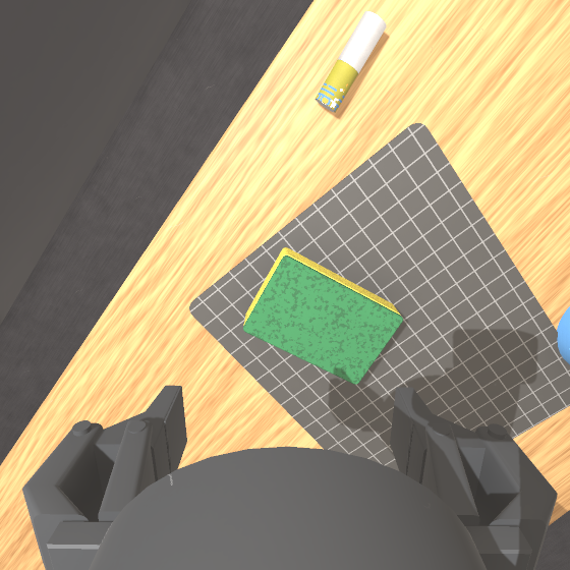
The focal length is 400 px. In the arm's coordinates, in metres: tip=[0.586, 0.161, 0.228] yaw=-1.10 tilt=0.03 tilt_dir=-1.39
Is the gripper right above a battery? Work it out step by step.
Battery: at (351, 61)
Going straight down, the gripper lands at: (282, 259)
Error right in the image ≈ 0.050 m
Error up in the image ≈ 0.140 m
Image right, in the arm's axes = (cos(yaw), sin(yaw)) = (cos(-1.10), sin(-1.10)) = (0.454, -0.891)
Image up, in the arm's axes = (-sin(yaw), cos(yaw)) = (0.891, 0.454)
Move = error right · image right + error up · image up = 0.050 · (0.454, -0.891) + 0.140 · (0.891, 0.454) = (0.147, 0.019) m
Target = tip + move = (0.586, 0.161) + (0.147, 0.019) = (0.733, 0.180) m
Length of the move = √(0.147² + 0.019²) = 0.148 m
Lined up (within 0.02 m)? 0.148 ≥ 0.02, so no
